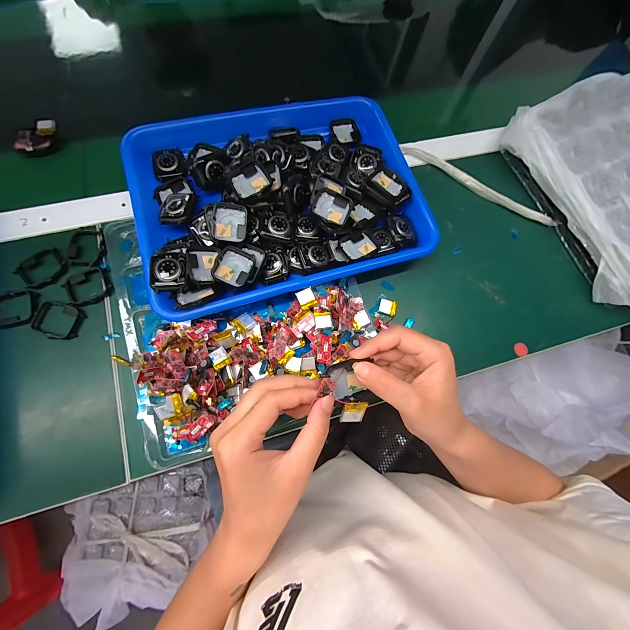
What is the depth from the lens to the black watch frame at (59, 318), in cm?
29.2
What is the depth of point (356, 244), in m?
0.309
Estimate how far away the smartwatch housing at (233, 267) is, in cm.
29.0
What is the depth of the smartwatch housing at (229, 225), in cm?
29.6
